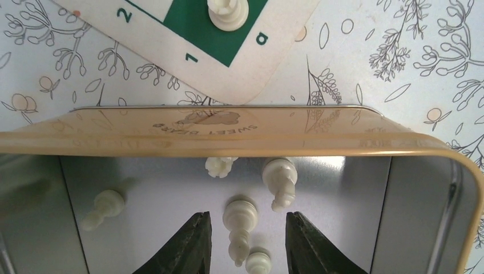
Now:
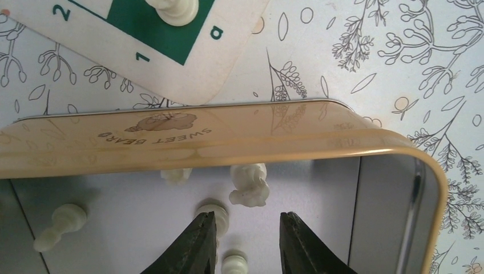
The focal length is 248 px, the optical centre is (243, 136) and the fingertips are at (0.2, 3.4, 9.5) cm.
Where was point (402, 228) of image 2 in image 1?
[432, 242]
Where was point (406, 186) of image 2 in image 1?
[439, 194]
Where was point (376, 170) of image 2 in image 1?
[407, 173]
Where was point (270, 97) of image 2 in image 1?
[307, 101]
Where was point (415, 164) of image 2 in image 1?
[451, 168]
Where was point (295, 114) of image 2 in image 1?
[329, 118]
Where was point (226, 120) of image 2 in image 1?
[262, 120]
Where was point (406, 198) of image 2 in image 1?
[439, 208]
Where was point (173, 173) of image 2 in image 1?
[216, 165]
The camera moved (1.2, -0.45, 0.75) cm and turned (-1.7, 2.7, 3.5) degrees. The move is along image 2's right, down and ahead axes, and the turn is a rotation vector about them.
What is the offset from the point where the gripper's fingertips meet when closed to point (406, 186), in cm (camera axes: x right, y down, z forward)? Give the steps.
Match in image 1: (439, 194)
Lens distortion: small, but the shift is too small to rely on once the turn is undone
Depth ≈ 8.8 cm
Right of the camera = (x - centre x) * depth / focal length = (406 - 243) * 8.8 / 248 = 5.8 cm
Down from the camera = (y - centre y) * depth / focal length = (186 - 136) * 8.8 / 248 = 1.8 cm
Offset = (right, down, depth) - fingertips = (5.8, 1.8, 8.8) - (0.2, 3.4, 9.5) = (5.6, -1.6, -0.7) cm
Would closing now pinch that exact spot? no
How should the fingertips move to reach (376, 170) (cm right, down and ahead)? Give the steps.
Match in image 1: (407, 173)
Lens distortion: small
With the camera's turn undone = (407, 173) rotated by (1.7, -2.7, -3.5) degrees = (392, 155)
Disparity in x = 392 - 376 = 16 px
Pixels from centre = 392 - 243 = 149 px
Depth = (focal length * move right - pixels from centre * move ahead) / disparity = (248 * 1.2 - 149 * 0.75) / 16 = (297.6 - 111.75) / 16 = 185.85 / 16 = 11.6 cm
Right of the camera = (x - centre x) * depth / focal length = (376 - 243) * 11.6 / 248 = 6.2 cm
Down from the camera = (y - centre y) * depth / focal length = (170 - 136) * 11.6 / 248 = 1.6 cm
Offset = (right, down, depth) - fingertips = (6.2, 1.6, 11.6) - (0.2, 3.4, 9.5) = (6.0, -1.8, 2.1) cm
Would closing now pinch that exact spot? no
